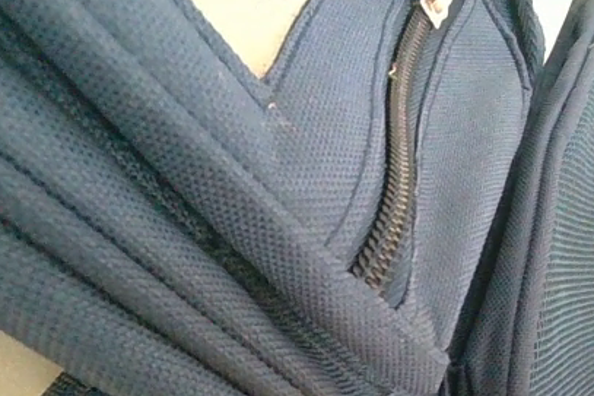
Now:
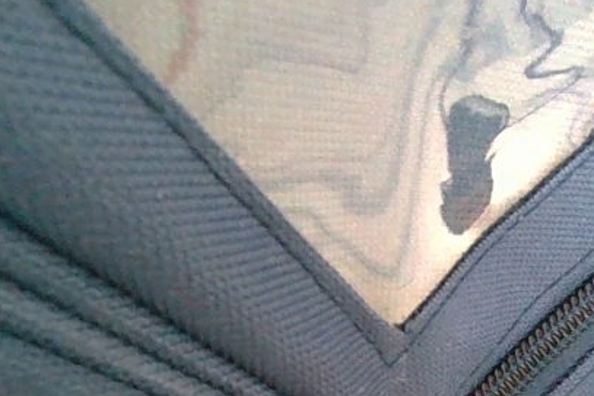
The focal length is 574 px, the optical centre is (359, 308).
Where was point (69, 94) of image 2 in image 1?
out of view
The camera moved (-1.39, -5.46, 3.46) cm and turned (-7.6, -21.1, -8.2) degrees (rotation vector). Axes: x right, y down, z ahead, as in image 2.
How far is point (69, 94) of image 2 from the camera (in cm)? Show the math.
Match in image 1: out of view, so can't triangulate
Estimated depth ~ 5.2 cm
